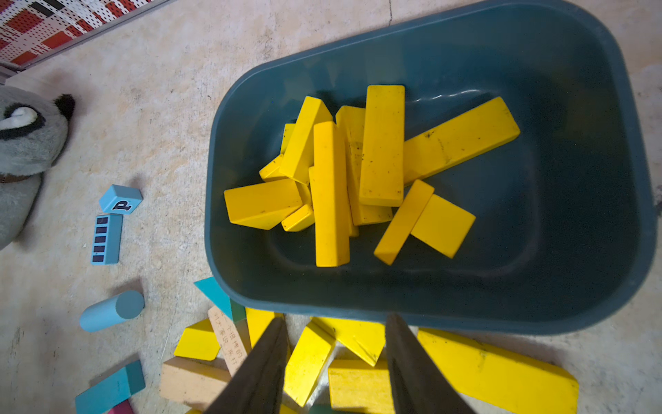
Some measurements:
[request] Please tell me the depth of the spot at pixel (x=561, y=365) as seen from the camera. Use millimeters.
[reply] 151 millimeters.
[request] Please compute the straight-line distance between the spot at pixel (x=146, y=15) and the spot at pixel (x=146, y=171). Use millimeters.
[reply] 229 millimeters.
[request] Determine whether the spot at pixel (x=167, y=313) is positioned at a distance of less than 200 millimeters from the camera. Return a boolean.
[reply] False
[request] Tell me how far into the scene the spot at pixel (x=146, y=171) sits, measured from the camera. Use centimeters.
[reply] 29.9 centimeters.
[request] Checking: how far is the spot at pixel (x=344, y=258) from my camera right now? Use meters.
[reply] 0.154 meters.
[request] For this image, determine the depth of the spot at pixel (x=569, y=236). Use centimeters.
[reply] 13.5 centimeters.
